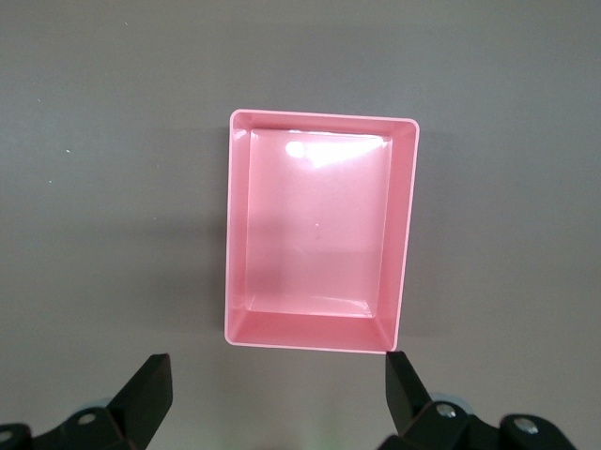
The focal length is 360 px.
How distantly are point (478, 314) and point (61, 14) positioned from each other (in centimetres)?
79.9

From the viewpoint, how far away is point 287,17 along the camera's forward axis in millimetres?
529

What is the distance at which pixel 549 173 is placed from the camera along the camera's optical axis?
0.556 meters

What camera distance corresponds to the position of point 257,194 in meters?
0.574

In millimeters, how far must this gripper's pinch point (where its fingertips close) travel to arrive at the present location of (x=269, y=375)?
502

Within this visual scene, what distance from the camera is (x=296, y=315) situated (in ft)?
1.972

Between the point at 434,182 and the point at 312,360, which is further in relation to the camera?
the point at 312,360

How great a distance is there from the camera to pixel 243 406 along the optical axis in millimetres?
634

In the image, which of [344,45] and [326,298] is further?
[326,298]

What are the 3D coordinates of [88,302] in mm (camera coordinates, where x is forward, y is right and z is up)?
(610, -362, -129)

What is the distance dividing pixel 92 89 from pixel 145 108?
0.085 meters

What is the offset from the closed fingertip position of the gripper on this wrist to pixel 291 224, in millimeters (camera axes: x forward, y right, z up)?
(417, -7, 63)

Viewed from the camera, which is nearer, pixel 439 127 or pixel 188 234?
pixel 439 127

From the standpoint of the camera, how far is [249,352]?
2.021ft

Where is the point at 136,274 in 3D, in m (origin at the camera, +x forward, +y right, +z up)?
(0.600, -0.275, -0.079)

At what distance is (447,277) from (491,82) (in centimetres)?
30.6

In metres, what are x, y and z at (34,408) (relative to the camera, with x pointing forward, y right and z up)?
(0.645, -0.481, -0.326)

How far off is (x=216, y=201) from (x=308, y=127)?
7.29 inches

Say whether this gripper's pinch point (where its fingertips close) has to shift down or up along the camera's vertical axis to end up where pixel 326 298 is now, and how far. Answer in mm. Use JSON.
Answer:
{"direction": "down", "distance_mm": 59}

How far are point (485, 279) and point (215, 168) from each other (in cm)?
46.9

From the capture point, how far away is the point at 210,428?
0.642 m

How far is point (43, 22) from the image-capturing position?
53.8cm

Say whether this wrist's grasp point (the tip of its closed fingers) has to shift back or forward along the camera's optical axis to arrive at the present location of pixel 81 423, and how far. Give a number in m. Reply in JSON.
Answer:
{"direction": "back", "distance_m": 0.063}

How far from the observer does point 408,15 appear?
52.4 cm

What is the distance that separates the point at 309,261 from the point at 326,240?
4.4 cm
